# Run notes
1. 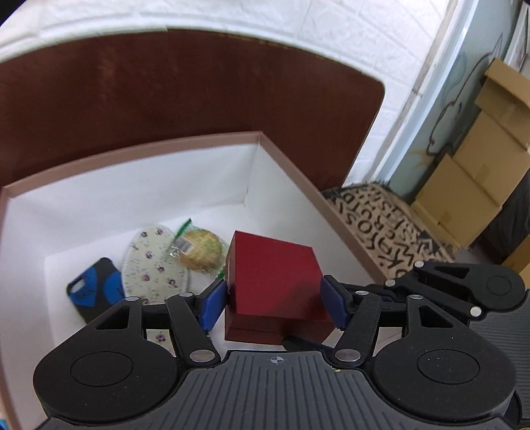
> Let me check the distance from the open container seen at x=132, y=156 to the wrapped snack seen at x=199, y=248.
12.4 cm.
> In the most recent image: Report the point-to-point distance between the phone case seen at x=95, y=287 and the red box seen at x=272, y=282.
20.4 cm.
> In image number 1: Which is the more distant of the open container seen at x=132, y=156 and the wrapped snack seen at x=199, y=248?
The wrapped snack.
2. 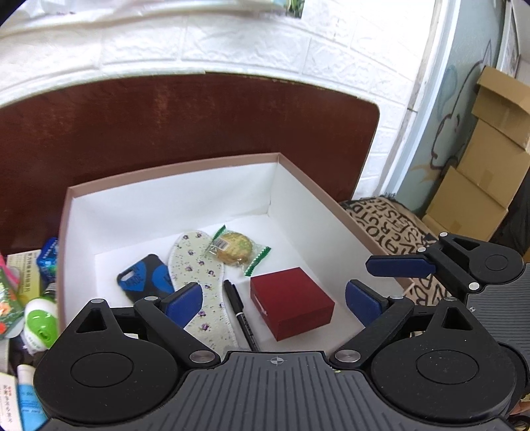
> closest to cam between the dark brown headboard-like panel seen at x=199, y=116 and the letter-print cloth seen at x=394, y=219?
The dark brown headboard-like panel.
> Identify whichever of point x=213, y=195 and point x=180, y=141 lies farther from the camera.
Point x=213, y=195.
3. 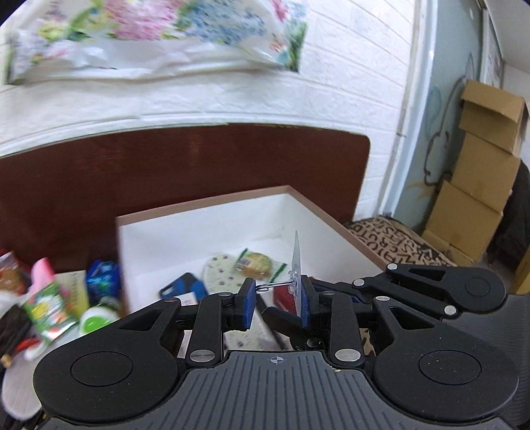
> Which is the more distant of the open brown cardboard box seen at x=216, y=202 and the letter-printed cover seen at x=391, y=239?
The letter-printed cover.
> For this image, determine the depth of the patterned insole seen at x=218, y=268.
40.9 cm.
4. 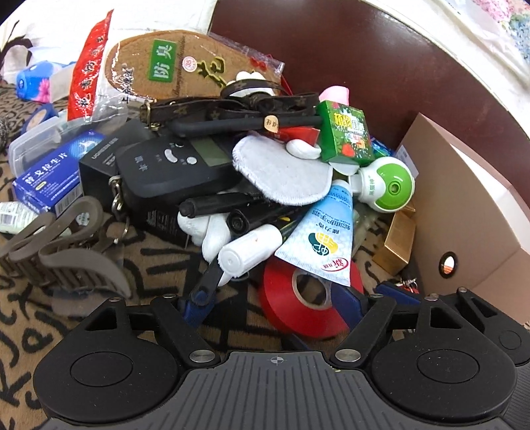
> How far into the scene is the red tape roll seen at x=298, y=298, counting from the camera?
15.1 cm.
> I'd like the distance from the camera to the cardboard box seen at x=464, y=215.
18.0 cm.
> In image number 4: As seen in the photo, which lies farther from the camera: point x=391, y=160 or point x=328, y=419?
Point x=391, y=160.
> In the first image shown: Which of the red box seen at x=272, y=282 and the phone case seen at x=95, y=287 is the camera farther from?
The phone case.
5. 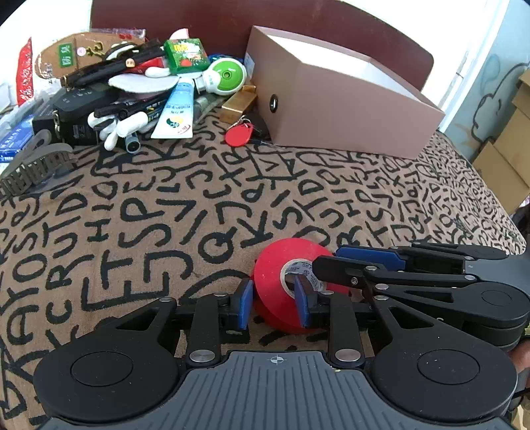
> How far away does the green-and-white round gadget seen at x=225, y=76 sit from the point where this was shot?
32.0 cm.
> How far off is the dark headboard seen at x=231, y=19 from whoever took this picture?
35.2 cm.
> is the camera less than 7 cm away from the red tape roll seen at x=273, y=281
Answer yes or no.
No.
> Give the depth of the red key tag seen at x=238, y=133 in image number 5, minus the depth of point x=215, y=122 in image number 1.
4.1 cm.
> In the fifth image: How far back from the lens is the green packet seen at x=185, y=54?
28.8 cm.
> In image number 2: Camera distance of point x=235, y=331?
25.9 cm.
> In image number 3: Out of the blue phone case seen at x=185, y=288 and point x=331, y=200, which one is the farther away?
Point x=331, y=200.
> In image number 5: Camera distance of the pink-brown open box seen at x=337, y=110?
28.8 cm.
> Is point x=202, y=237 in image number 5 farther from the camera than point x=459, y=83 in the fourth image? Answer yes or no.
No.
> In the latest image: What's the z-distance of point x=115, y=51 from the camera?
21.9 cm.
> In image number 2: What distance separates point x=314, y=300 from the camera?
26.3 cm.
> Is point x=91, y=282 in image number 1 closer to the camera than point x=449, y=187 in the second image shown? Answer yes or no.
Yes.
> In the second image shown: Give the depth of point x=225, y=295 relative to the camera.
29.5 cm.
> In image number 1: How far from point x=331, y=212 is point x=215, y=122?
15.6 cm.
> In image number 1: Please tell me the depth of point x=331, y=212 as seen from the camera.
22.4 cm.
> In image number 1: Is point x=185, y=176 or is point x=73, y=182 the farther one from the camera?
Point x=185, y=176.
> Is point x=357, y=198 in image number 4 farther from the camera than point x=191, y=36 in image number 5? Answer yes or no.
No.
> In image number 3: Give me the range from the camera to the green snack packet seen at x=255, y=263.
41.3 cm.
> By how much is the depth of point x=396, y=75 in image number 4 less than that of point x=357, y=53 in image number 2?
9.2 cm.
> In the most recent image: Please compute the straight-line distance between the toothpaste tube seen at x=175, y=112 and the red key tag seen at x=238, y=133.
8.5 cm.
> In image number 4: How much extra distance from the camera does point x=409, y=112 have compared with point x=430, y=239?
8.9 cm.
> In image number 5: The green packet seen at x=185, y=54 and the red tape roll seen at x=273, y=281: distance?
34.5 cm.
